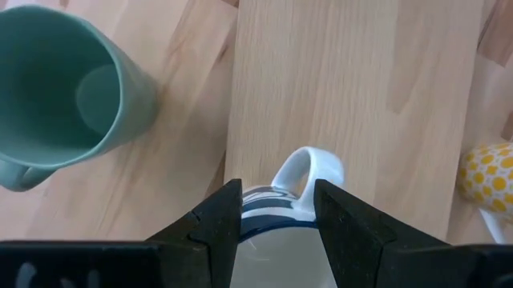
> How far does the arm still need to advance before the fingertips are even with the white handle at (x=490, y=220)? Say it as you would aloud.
One hundred nine millimetres
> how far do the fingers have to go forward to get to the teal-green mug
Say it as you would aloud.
One hundred twenty-eight millimetres
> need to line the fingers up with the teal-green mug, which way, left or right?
Left
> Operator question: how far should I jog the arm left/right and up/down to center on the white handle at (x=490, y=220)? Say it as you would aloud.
Two hundred ten millimetres to the right and ninety-four millimetres down
